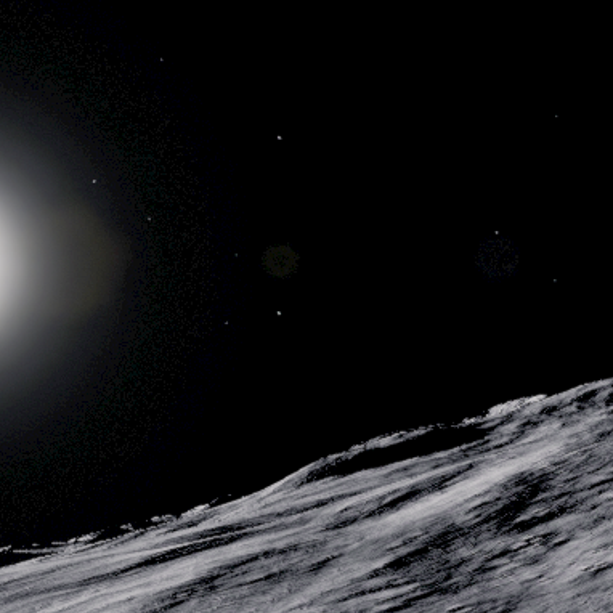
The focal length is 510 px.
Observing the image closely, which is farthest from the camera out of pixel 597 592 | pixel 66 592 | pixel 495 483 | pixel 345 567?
pixel 66 592

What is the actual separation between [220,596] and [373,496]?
3173cm

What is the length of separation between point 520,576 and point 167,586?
22.6 m

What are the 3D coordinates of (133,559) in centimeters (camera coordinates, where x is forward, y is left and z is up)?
(5503, 1585, -2421)

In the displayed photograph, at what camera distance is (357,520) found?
46.4m

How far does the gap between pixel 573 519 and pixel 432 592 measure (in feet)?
28.1

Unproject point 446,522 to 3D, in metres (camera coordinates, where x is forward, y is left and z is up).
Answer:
(29.20, -8.21, -12.07)

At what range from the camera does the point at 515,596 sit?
50.7 feet

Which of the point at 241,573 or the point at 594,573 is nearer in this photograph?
the point at 594,573

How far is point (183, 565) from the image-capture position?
134 feet

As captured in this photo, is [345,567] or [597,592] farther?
[345,567]

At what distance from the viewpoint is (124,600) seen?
31.8 meters

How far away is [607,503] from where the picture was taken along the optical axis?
2319cm

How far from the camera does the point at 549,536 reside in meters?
21.0

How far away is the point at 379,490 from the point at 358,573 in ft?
123

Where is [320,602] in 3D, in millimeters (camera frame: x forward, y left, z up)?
(21030, -816, -11341)

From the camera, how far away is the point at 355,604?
19.3 meters

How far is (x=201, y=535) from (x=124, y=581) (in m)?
42.1

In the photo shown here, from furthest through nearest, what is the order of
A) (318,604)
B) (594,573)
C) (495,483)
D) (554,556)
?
(495,483)
(318,604)
(554,556)
(594,573)

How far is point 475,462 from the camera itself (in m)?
55.6

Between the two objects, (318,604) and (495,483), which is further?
(495,483)

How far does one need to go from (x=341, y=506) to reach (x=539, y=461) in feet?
78.1

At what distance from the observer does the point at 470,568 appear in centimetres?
2005
